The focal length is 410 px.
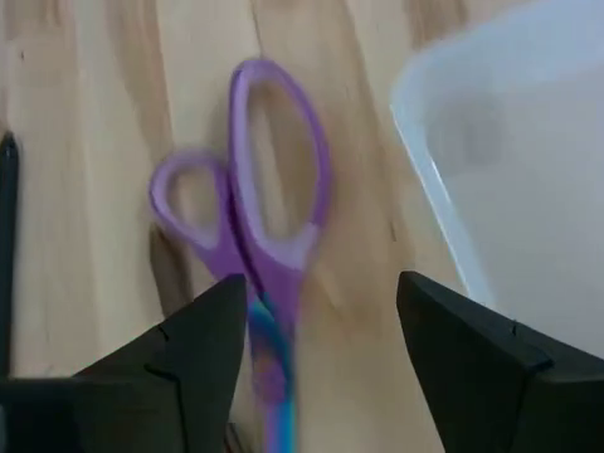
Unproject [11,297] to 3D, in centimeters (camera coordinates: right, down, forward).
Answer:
(-13.6, 3.3, 18.7)

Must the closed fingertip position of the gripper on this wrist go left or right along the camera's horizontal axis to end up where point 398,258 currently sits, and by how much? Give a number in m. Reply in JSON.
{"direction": "right", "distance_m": 0.027}

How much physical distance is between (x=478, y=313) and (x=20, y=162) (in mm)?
217

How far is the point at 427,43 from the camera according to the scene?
161 mm

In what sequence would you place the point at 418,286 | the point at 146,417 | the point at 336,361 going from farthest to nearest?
the point at 336,361 > the point at 418,286 > the point at 146,417

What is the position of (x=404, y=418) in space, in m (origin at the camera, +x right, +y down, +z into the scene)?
(0.035, 0.066, 0.141)

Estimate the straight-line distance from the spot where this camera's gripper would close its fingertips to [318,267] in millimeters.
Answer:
46

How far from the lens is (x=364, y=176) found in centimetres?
15.7

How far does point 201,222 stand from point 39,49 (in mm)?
139

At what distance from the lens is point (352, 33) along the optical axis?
169 millimetres

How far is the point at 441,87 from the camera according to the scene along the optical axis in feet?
0.517

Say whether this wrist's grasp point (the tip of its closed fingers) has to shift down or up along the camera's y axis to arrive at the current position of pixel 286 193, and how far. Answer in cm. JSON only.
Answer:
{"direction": "up", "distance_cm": 3.2}

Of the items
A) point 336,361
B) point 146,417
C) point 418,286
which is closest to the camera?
point 146,417

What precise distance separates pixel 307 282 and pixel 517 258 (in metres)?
0.074

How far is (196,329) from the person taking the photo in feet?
0.232

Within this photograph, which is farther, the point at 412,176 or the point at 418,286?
the point at 412,176

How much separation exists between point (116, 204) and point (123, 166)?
18 mm

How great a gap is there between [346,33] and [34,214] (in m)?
0.166

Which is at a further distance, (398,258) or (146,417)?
(398,258)

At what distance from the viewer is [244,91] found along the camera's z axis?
0.169 meters

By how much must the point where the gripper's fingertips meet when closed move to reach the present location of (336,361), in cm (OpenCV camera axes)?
(0.5, 3.1, 4.0)

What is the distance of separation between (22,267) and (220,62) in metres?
0.134

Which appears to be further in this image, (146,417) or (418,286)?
(418,286)

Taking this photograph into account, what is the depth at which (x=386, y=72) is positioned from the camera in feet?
0.534

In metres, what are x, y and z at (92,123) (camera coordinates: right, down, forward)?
(-0.100, -0.049, 0.192)

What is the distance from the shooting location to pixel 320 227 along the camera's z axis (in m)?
0.157

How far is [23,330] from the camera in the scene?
0.183 metres
